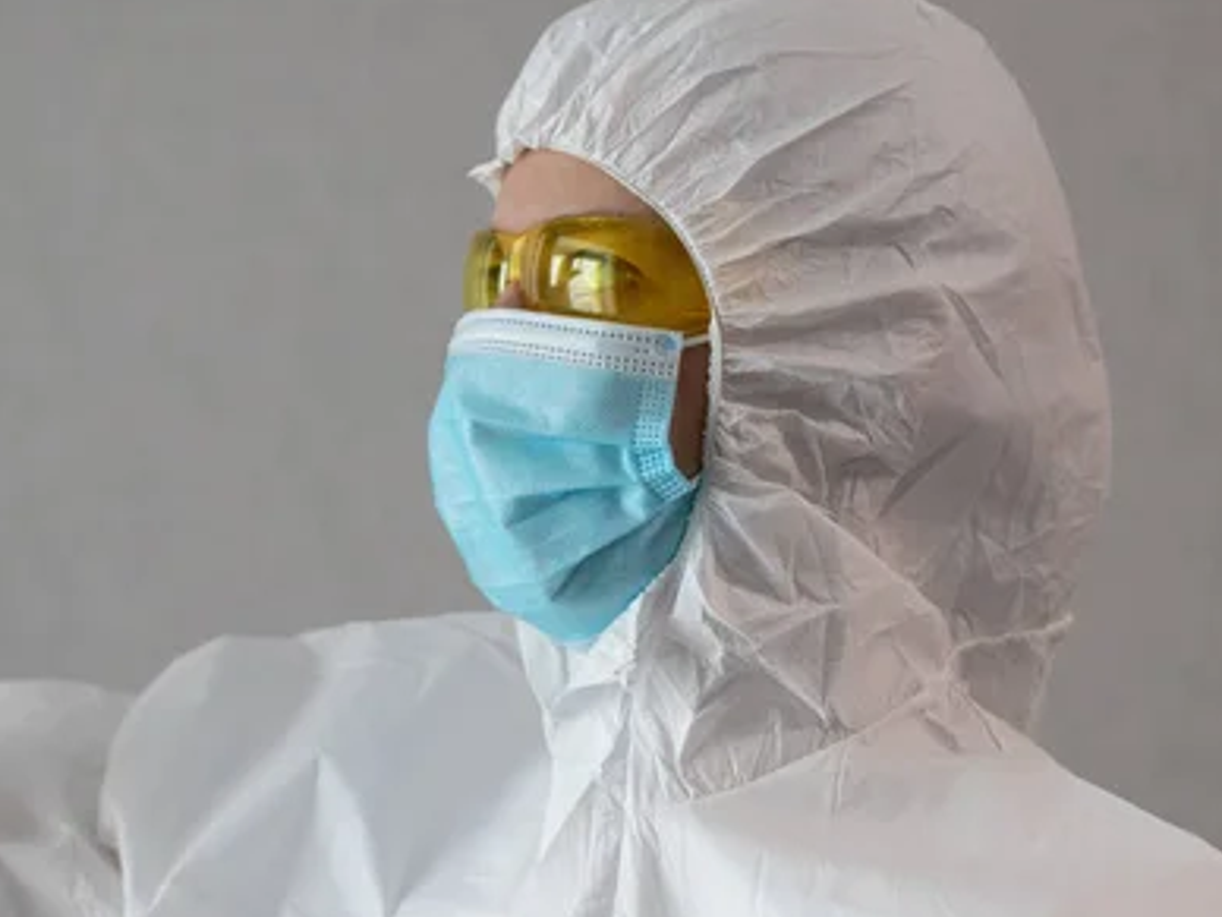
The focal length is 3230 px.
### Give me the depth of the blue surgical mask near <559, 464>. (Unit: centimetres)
124.0 centimetres

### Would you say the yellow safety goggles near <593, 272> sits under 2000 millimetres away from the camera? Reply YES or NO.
YES

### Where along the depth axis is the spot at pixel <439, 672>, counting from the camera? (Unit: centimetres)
143.8 centimetres

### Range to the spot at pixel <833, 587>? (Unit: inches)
48.0 inches

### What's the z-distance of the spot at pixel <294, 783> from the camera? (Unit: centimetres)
138.5 centimetres

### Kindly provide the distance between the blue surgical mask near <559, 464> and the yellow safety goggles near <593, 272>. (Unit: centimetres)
7.5 centimetres

